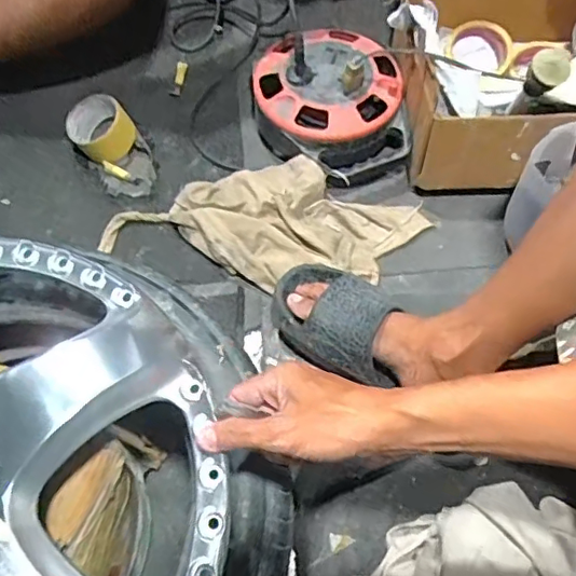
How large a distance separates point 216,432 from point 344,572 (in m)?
0.287

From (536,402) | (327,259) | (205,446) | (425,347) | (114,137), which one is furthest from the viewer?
(114,137)

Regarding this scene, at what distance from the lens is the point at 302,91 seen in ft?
2.675

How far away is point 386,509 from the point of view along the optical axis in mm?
656

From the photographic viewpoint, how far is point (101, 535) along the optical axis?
0.476 metres

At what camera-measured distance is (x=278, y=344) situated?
733 mm

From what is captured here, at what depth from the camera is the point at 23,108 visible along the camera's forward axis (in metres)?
0.912

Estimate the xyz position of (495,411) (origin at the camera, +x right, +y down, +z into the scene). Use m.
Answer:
(0.127, 0.076, 0.372)

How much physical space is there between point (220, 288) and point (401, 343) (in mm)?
260

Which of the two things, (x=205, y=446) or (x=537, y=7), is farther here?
(x=537, y=7)

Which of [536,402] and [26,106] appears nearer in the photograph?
[536,402]

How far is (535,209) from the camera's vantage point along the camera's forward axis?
0.711 metres

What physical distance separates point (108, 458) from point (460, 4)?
0.821 meters

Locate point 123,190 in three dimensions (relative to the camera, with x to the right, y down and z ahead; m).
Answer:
(-0.232, -0.138, 0.854)

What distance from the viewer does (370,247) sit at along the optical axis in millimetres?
789

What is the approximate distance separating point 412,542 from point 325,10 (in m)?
0.822

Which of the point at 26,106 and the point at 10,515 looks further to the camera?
the point at 26,106

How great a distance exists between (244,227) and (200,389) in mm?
344

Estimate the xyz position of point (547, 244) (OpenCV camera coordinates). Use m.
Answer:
(0.208, -0.035, 0.487)

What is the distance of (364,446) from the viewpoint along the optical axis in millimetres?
396

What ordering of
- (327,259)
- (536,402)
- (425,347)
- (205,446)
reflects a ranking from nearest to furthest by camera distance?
(536,402), (205,446), (425,347), (327,259)

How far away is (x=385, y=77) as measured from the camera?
0.835 meters

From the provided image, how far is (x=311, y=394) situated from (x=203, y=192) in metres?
0.449
